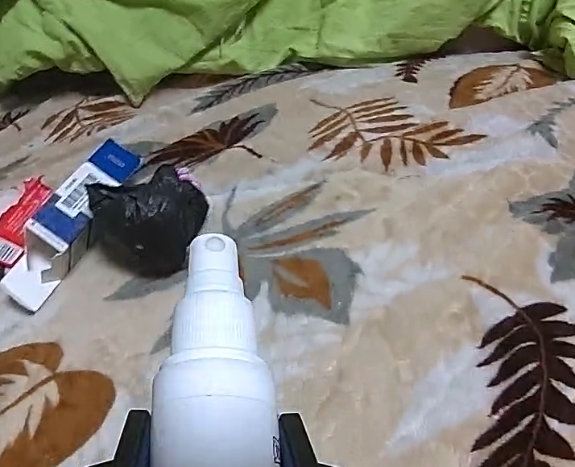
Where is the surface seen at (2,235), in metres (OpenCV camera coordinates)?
(-0.230, -0.003, 0.356)

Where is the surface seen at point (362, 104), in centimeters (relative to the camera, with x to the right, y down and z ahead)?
(7.8, -13.1, 48.7)

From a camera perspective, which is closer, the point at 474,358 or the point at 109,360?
the point at 474,358

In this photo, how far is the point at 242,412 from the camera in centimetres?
9.8

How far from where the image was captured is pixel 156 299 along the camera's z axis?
0.974 ft

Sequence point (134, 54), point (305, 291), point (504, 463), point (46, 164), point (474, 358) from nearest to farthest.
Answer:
point (504, 463) < point (474, 358) < point (305, 291) < point (46, 164) < point (134, 54)

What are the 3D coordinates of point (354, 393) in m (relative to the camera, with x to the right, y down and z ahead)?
(0.033, 0.074, 0.223)

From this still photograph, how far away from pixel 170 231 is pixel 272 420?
8.30 inches

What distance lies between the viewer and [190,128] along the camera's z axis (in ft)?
1.589

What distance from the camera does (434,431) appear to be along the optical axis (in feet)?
0.655

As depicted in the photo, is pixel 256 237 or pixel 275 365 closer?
pixel 275 365

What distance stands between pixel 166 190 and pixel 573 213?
279mm

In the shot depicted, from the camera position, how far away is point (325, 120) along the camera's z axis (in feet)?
1.518

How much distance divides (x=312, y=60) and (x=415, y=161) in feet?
0.880

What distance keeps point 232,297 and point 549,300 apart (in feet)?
0.689

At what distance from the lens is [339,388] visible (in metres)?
0.227

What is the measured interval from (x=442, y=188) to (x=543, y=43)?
407mm

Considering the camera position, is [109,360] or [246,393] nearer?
[246,393]

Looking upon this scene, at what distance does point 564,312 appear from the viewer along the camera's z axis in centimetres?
24.3

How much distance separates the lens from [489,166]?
36.6 cm

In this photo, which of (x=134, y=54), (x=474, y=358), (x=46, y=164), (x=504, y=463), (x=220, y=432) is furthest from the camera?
(x=134, y=54)

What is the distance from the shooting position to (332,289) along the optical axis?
0.284 metres

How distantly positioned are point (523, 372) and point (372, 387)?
7.7 cm
